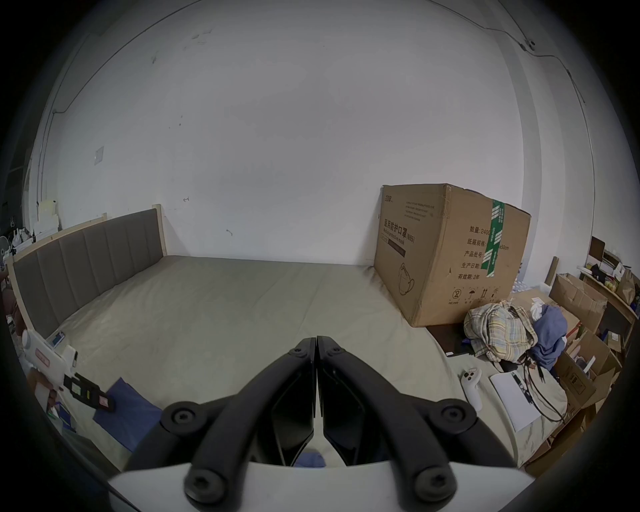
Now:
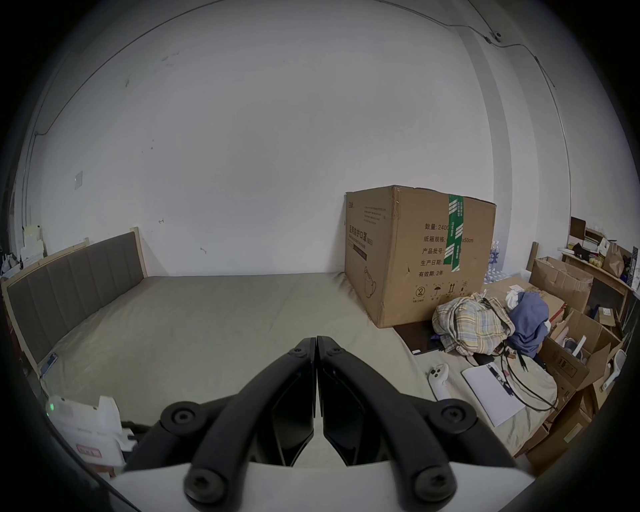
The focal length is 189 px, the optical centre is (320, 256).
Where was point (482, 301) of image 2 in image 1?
[509, 309]
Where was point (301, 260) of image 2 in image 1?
[331, 251]
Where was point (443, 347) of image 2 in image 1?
[473, 351]
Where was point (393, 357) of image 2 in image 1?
[428, 358]
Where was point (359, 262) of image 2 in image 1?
[395, 258]
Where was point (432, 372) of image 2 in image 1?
[465, 375]
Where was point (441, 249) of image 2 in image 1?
[481, 253]
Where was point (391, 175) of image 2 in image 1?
[428, 173]
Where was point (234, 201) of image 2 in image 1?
[266, 184]
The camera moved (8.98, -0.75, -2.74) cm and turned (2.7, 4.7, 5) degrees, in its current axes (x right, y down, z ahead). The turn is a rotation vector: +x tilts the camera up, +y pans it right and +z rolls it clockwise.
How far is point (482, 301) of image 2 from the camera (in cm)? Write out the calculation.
Same point in image 1: (509, 309)
Lens distortion: too large to triangulate
Estimated depth ≈ 57.0 cm
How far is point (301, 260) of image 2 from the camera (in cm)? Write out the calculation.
Same point in image 1: (331, 251)
Lens distortion: small
With the camera's turn undone = (331, 251) rotated by (-2.7, -4.7, -5) degrees = (315, 260)
Parallax in x = 315 - 301 = 14 px
Pixels from centre = 315 - 320 = -5 px
Depth = (focal length * move right - pixels from centre * move ahead) / parallax = (189 * 8.98 - (-5) * (-2.74)) / 14 = (1697.22 - 13.7) / 14 = 1683.52 / 14 = 120.3 cm
